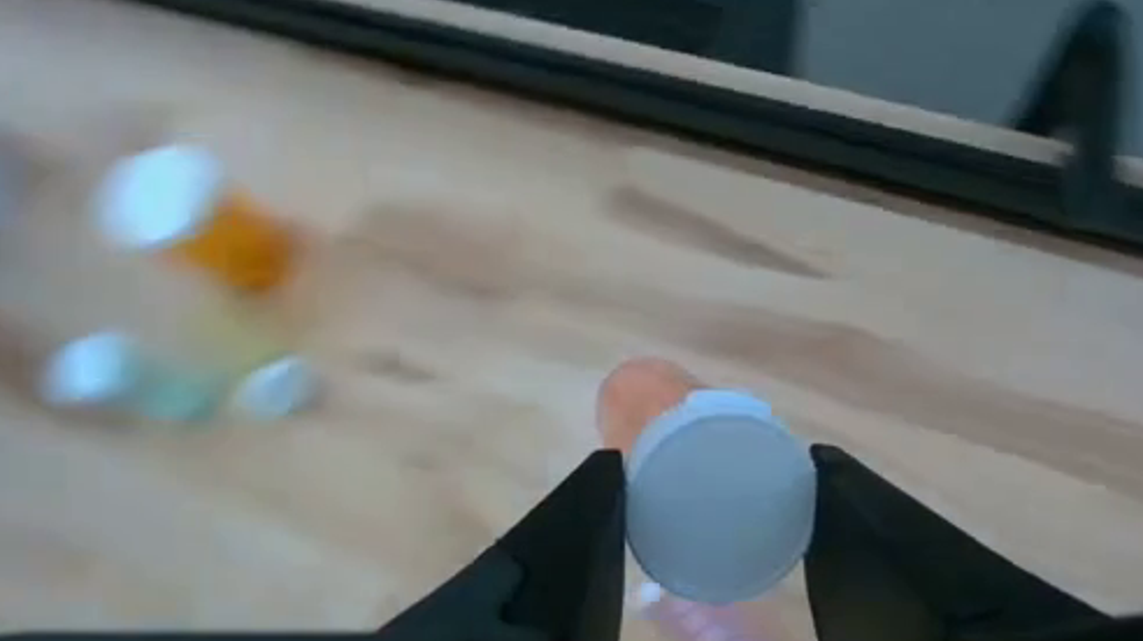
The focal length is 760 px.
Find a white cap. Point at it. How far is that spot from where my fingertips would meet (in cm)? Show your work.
Where the fingertips would meet: pixel (705, 485), depth ≈ 10.9 cm
White cap: pixel (723, 474), depth ≈ 9.9 cm
Ahead = object depth − fingertip depth = 9.9 − 10.9 = -1.0 cm
Right of the fingertips ≈ 0.1 cm
Down from the fingertips ≈ -0.3 cm
Straight-line distance = √(ahead² + right² + down²) = √((-1.0)² + 0.1² + (-0.3)²) = 1.0 cm
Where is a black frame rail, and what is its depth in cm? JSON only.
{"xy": [1069, 198], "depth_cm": 29.4}
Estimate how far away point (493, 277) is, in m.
0.347
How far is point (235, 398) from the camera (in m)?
0.351
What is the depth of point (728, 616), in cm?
28.8
